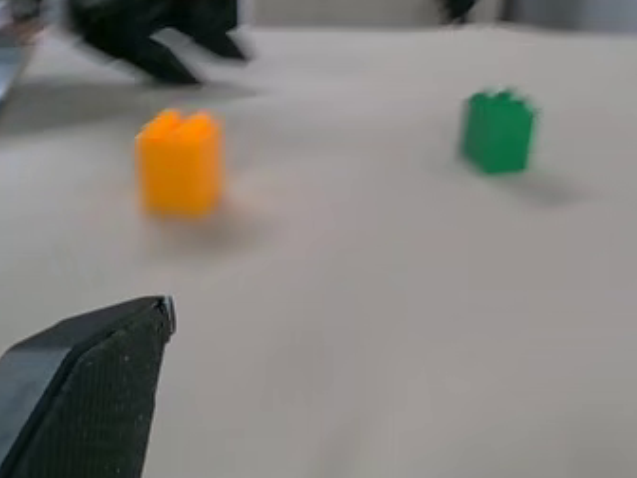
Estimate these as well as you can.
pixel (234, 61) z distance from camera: 63.4 centimeters.
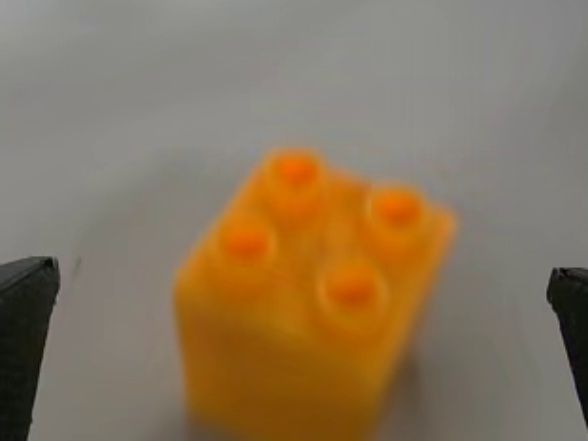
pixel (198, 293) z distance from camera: 11.1 centimeters.
